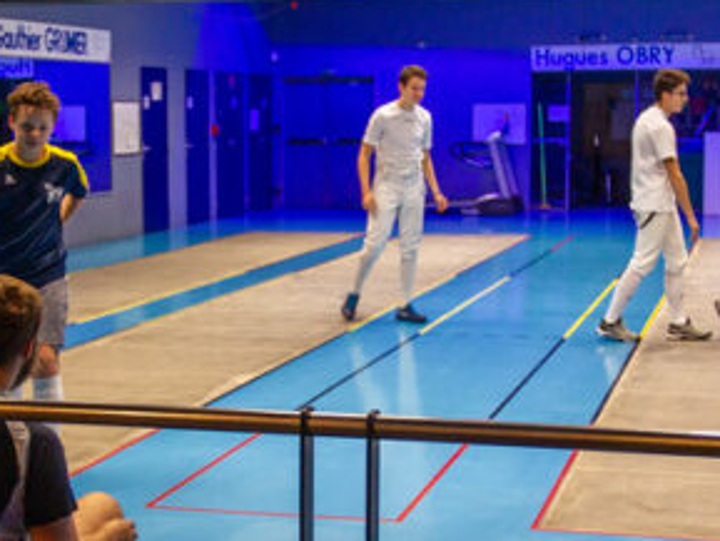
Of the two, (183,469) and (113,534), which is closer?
(113,534)

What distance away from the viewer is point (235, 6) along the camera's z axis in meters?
24.2

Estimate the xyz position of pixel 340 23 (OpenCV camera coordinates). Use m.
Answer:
(-0.33, -4.02, 25.64)

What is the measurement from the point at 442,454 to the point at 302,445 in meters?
4.33

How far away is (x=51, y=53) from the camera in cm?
1760

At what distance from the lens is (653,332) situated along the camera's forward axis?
36.5 ft

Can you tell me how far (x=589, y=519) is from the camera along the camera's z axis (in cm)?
623

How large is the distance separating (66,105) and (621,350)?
9.98 m

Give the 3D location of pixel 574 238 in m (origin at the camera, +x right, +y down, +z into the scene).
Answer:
(2.71, -0.40, 19.77)

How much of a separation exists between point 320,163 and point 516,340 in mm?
15691

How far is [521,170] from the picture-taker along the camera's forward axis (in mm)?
25543

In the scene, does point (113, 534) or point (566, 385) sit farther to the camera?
point (566, 385)

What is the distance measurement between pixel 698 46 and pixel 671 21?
61cm

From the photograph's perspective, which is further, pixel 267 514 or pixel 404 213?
pixel 404 213

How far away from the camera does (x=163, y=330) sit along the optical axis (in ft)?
36.8

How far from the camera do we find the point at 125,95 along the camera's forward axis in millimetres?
20022

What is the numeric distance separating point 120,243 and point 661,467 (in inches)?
513

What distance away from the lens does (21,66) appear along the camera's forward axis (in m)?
16.9

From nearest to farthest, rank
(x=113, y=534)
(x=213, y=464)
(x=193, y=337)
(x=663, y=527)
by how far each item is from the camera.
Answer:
(x=113, y=534) → (x=663, y=527) → (x=213, y=464) → (x=193, y=337)

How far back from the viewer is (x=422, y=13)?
25602mm

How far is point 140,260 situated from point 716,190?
11.0m

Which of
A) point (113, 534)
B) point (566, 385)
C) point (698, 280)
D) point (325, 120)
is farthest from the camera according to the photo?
point (325, 120)

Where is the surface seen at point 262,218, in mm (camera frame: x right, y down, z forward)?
(-1470, -786, 23598)
